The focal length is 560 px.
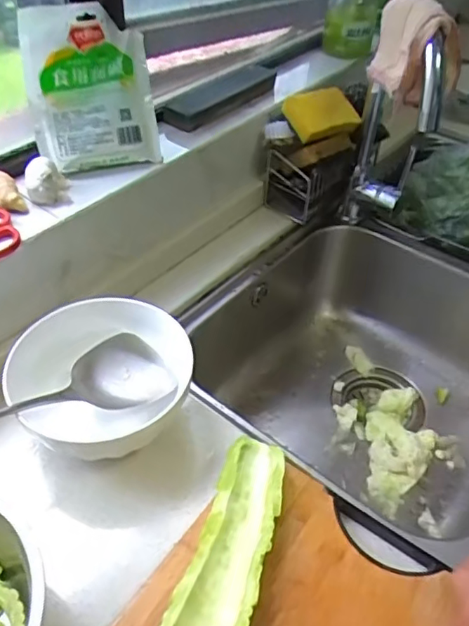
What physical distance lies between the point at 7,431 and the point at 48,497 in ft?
0.284

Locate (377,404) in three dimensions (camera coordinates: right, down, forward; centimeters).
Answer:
(21.9, 14.0, 86.6)

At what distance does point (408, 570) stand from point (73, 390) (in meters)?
0.339

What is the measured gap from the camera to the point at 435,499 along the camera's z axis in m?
0.751

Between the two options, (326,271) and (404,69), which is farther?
(326,271)

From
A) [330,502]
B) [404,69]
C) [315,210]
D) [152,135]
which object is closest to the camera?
[330,502]

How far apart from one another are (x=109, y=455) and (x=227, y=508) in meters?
0.119

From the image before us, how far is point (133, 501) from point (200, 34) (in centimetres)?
90.4

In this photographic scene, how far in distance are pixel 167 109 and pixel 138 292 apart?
0.793ft

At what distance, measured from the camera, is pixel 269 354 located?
0.897 metres

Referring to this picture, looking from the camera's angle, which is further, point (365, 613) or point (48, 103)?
point (48, 103)

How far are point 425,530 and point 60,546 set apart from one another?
446mm

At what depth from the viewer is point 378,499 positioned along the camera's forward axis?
748 millimetres

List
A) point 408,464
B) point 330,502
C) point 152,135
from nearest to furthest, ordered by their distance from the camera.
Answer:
1. point 330,502
2. point 152,135
3. point 408,464

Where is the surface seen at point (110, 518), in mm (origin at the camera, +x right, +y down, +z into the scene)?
(-120, 198, 543)

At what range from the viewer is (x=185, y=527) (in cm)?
50.2

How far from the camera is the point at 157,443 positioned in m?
0.550

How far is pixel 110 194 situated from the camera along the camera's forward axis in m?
0.632

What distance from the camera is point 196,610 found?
0.429 m

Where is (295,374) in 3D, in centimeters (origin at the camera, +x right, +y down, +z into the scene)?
(9.7, 9.7, 89.2)

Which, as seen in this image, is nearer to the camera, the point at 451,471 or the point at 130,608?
the point at 130,608

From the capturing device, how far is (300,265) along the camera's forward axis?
3.002 feet

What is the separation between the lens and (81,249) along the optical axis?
635 millimetres
